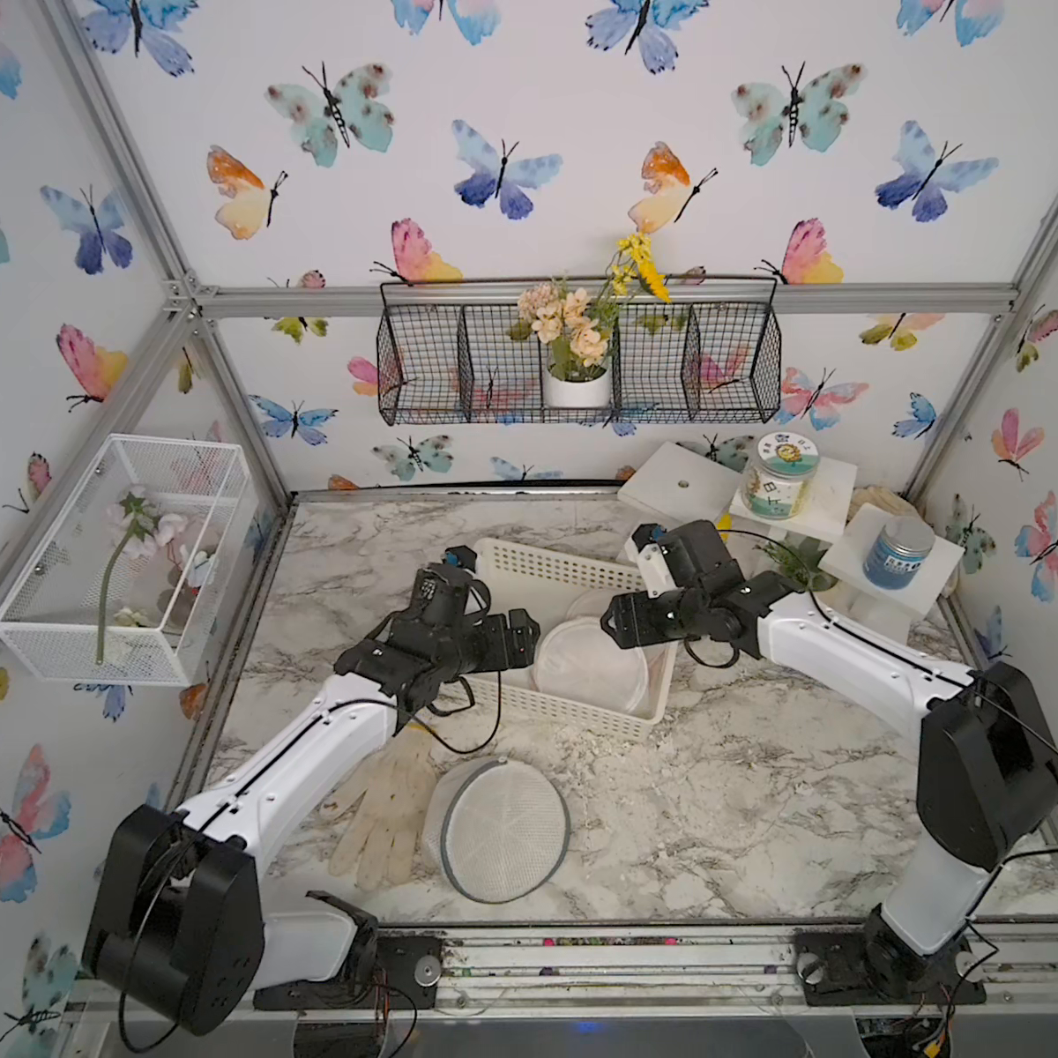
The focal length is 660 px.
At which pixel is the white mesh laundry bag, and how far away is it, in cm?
(506, 830), 80.8 cm
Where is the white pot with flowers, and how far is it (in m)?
(577, 325), 0.824 m
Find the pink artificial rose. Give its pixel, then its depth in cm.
(137, 525), 75.8 cm
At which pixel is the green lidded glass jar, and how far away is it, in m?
(778, 481), 0.841 m
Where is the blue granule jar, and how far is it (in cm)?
(894, 556), 85.9 cm
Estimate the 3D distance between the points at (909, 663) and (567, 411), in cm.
56.3
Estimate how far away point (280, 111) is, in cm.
79.7
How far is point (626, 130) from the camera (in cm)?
82.1
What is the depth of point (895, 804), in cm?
87.8
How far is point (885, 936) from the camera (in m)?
0.667
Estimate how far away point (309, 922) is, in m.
0.581
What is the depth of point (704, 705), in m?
0.972
